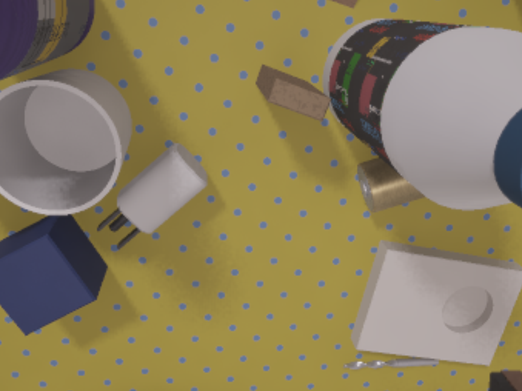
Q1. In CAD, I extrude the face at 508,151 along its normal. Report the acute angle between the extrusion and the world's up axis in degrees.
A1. 90 deg

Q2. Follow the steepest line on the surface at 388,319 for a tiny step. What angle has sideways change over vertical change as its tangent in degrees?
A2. 90 deg

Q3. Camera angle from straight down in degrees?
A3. 19 deg

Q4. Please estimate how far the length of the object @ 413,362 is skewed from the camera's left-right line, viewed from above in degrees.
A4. 1 deg

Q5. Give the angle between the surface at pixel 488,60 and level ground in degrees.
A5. 65 deg

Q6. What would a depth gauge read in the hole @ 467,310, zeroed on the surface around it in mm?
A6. 7 millimetres

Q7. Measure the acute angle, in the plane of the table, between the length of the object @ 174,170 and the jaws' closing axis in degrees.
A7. 38 deg

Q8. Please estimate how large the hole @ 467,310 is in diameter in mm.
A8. 30 millimetres

